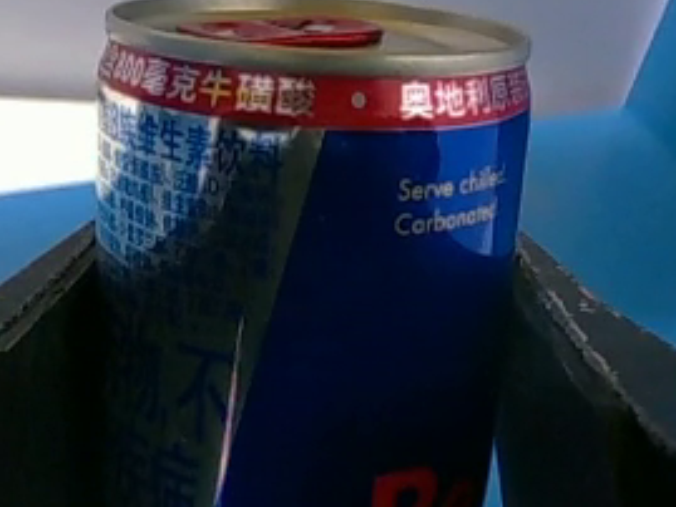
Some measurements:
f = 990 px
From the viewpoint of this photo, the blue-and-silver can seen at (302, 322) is 104 mm away.
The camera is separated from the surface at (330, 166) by 98 mm.
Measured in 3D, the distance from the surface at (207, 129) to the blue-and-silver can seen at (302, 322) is 22 mm.
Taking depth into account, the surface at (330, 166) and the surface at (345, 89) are 8 mm apart.
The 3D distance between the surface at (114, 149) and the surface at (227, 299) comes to 22 mm.
